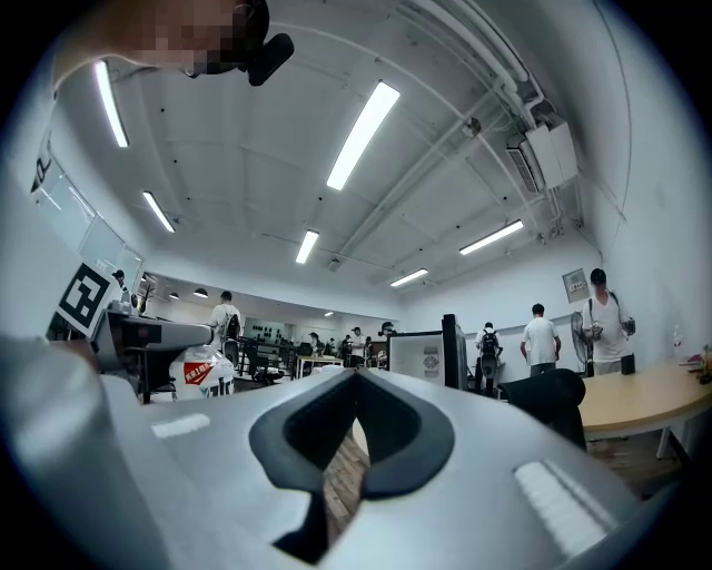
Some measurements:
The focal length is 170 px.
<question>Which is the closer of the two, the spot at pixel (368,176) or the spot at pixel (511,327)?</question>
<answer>the spot at pixel (368,176)</answer>
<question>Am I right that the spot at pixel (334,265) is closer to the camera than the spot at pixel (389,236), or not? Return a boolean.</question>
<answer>false</answer>
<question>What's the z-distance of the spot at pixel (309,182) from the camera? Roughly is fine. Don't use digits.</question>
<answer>two hundred sixty-four centimetres</answer>
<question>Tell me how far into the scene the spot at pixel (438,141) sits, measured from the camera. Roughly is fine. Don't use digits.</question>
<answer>one hundred sixty-five centimetres</answer>
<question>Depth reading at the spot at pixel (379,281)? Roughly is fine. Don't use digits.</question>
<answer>five hundred sixty-nine centimetres</answer>
